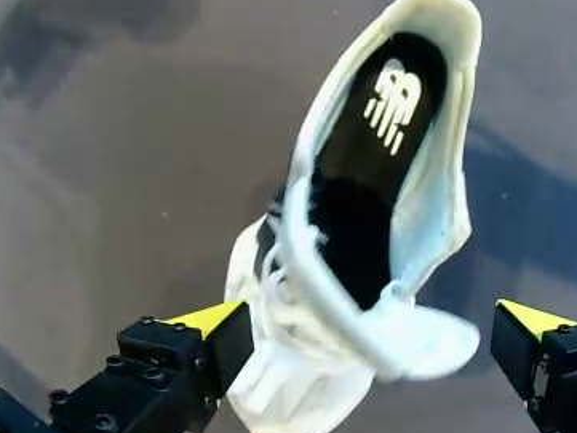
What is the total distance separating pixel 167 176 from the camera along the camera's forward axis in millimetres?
241

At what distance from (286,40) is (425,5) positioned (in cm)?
13.6

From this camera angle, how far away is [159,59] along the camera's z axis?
9.49 inches

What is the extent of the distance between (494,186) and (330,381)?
0.630 feet

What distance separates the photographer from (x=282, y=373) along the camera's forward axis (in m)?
0.171

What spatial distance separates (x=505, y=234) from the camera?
229 millimetres

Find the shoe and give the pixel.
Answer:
(435, 133)

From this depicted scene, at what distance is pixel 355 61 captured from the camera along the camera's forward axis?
0.153 metres

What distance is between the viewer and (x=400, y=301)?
0.441 ft

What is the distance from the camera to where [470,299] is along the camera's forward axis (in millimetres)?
231

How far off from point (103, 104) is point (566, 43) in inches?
17.65

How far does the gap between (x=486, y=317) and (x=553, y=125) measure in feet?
0.607

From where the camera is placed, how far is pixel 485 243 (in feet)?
0.756

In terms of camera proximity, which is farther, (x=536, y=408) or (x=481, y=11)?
(x=481, y=11)

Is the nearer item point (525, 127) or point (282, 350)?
point (282, 350)

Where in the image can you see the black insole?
(376, 150)

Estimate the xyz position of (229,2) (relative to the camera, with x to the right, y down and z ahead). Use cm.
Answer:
(-6.0, -17.3, 23.8)

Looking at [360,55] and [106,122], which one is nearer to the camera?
[360,55]

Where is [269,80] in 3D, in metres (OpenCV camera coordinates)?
(-0.018, -0.099, 0.237)
